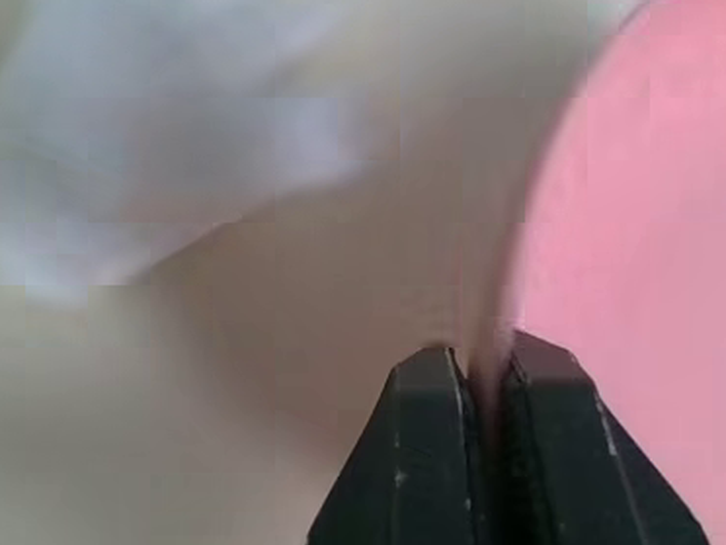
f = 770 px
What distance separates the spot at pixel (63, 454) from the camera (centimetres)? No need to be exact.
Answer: 12 centimetres.
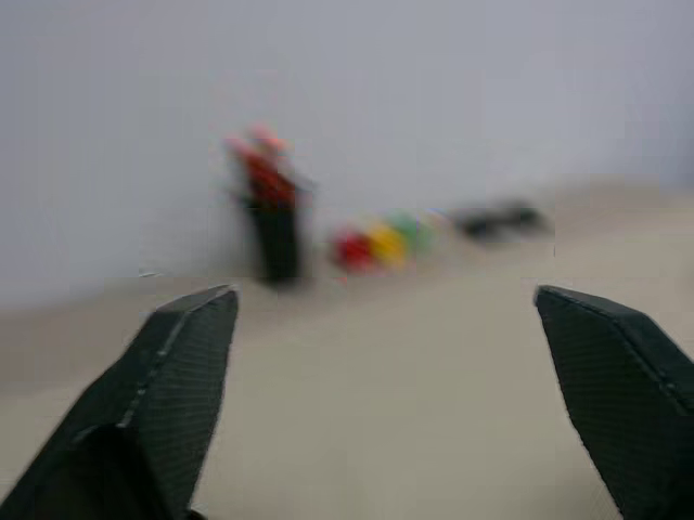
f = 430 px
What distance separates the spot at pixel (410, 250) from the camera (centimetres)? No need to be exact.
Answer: 57 centimetres.
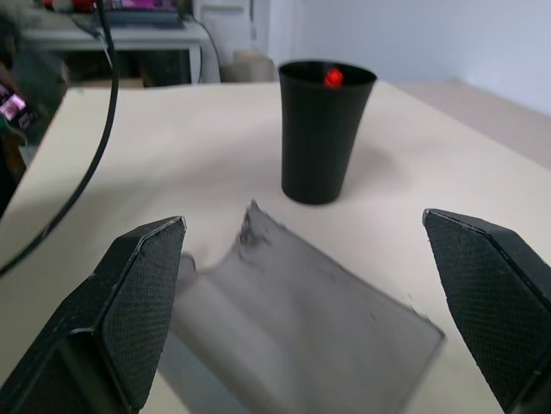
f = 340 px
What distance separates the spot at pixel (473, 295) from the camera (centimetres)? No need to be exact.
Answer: 8 centimetres.
